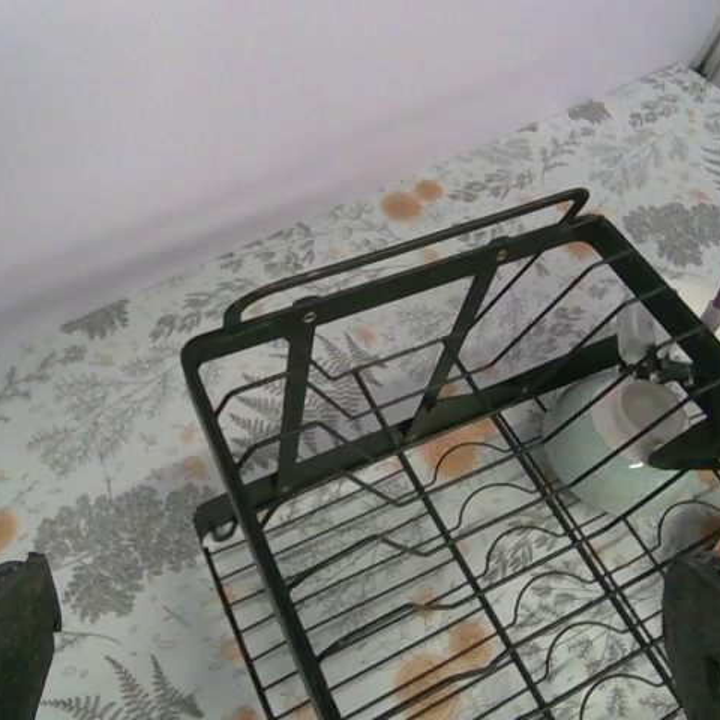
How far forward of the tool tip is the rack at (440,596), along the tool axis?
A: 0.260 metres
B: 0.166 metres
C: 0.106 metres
A
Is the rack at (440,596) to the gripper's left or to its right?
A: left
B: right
B
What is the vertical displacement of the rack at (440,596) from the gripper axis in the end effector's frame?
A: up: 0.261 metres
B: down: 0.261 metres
B
